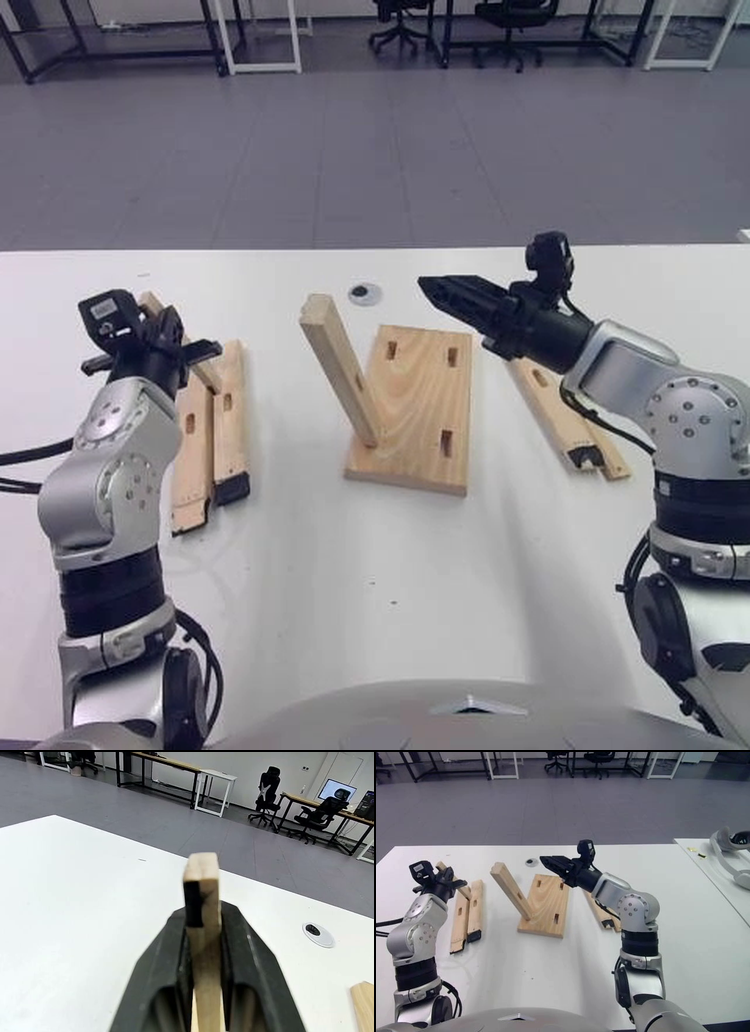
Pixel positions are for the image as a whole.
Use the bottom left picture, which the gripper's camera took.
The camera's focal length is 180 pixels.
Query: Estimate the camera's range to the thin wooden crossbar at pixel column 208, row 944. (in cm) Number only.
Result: 6.7
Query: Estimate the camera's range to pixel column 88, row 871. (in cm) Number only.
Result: 35.1
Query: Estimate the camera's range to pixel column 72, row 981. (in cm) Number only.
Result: 19.4
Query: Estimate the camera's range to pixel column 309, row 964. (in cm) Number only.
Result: 30.0
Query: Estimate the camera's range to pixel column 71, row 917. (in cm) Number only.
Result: 25.9
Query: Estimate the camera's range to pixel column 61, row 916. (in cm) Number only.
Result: 25.7
